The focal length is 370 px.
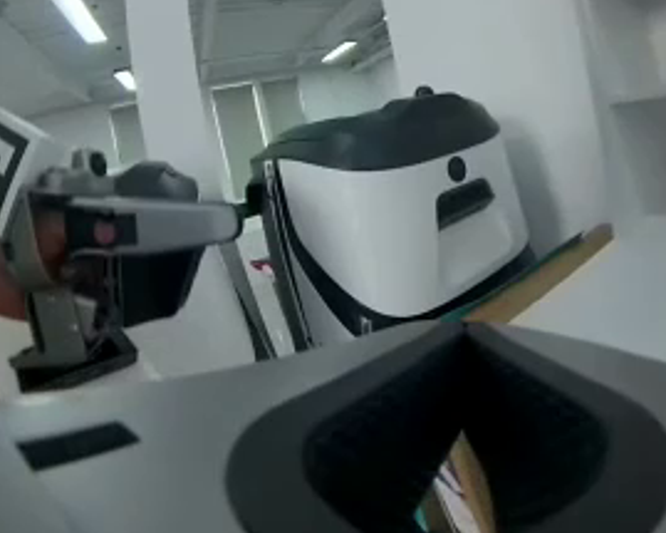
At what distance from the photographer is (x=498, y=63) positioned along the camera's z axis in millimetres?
868

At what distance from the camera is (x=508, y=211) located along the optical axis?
0.799m

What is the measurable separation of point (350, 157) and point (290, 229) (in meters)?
0.255

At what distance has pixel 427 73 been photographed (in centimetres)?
119.8

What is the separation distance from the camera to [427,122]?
685mm

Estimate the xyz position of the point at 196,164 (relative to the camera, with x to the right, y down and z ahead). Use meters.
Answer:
(-0.466, -0.313, 1.264)

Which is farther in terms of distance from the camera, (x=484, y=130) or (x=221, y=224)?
(x=484, y=130)

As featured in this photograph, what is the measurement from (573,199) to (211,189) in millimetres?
1137

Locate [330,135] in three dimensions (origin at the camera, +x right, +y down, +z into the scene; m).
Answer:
(-0.013, -0.253, 0.720)

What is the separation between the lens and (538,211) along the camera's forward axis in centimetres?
96.8

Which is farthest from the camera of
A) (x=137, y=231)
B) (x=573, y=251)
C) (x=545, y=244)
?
(x=545, y=244)

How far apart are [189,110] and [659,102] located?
135.5 cm

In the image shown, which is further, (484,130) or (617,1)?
(484,130)

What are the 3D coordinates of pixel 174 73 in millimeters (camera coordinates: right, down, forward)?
(-564, -589, 1160)

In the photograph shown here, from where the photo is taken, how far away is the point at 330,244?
0.777m

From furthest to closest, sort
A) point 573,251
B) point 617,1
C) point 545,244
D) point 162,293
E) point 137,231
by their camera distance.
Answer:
point 545,244 > point 573,251 > point 617,1 > point 162,293 > point 137,231

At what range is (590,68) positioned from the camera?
16.86 inches

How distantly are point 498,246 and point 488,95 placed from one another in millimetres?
502

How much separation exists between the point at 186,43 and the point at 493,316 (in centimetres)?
124.4

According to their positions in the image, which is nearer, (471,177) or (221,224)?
(221,224)

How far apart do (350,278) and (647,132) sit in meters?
0.648

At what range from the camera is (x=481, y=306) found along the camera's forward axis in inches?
26.22

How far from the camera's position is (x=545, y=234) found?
3.205 feet
